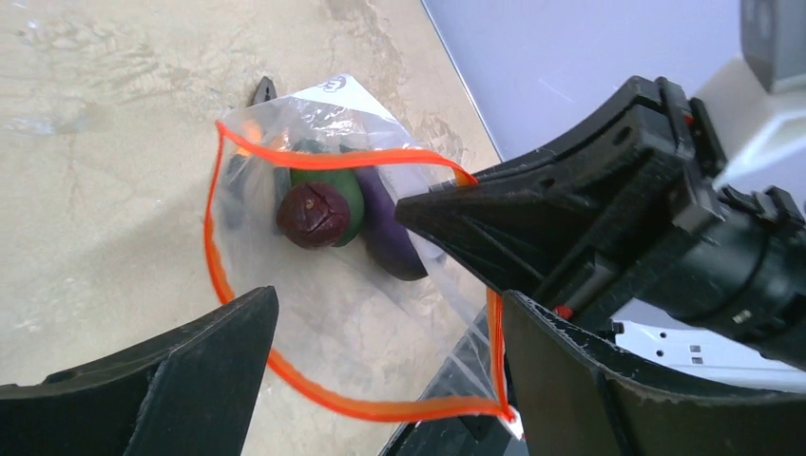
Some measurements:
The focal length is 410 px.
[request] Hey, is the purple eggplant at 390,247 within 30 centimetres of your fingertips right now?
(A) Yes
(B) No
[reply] A
